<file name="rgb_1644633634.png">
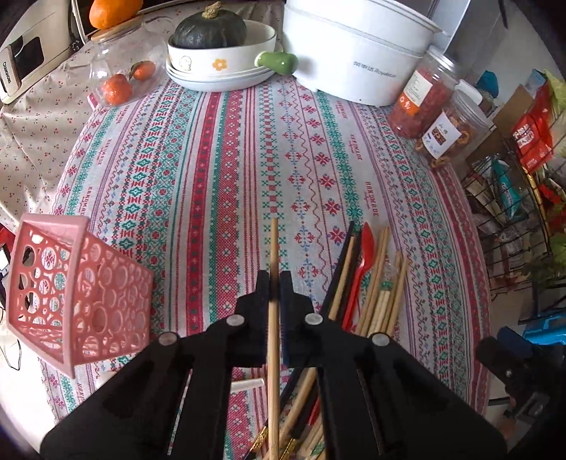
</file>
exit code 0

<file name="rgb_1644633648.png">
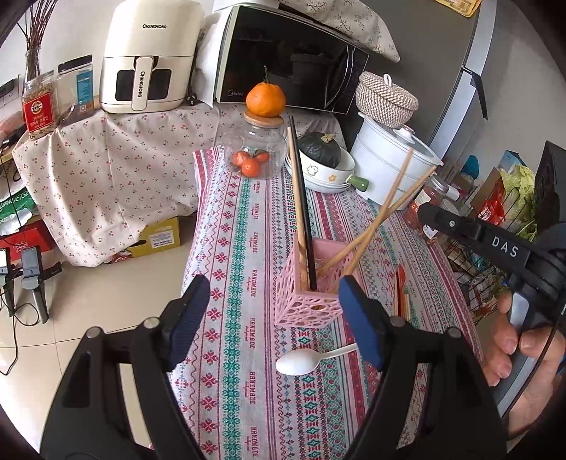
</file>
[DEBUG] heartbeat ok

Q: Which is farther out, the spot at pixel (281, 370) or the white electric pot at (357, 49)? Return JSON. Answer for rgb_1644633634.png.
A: {"estimate": "white electric pot at (357, 49)"}
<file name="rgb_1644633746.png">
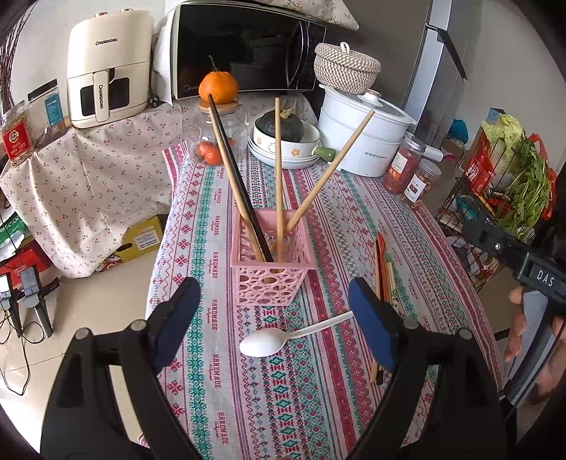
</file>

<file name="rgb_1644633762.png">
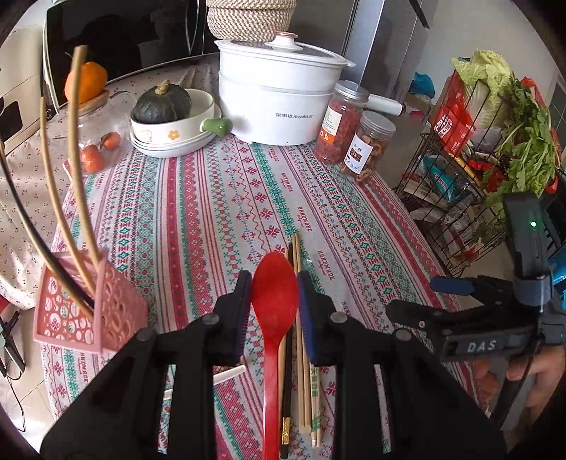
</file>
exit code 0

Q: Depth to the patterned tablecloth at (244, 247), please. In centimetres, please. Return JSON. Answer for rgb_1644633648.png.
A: {"estimate_cm": 32.4}
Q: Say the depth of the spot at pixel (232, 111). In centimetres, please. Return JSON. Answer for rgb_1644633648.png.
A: {"estimate_cm": 49.7}
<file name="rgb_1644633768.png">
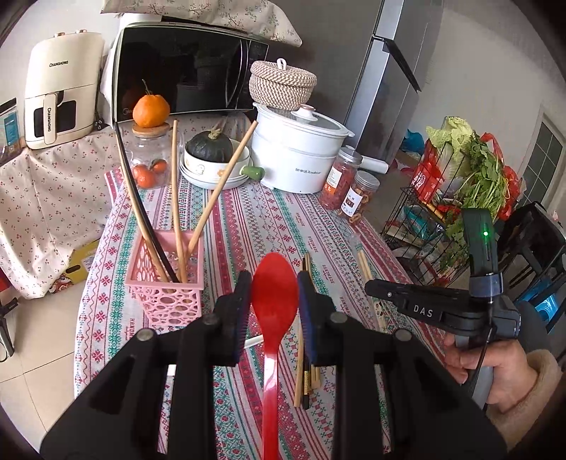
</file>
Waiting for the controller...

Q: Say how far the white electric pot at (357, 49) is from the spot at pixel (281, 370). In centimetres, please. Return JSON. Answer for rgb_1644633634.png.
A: {"estimate_cm": 33.3}
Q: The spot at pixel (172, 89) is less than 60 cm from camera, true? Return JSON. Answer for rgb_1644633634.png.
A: {"estimate": true}
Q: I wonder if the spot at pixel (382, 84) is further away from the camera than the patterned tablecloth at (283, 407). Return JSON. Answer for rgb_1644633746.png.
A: {"estimate": true}
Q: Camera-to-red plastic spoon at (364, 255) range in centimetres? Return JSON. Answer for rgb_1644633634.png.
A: {"estimate_cm": 17.0}
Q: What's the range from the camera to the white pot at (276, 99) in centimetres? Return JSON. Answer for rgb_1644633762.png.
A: {"estimate_cm": 29.1}
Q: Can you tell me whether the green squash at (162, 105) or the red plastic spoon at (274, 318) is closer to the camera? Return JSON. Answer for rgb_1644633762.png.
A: {"estimate": "red plastic spoon"}
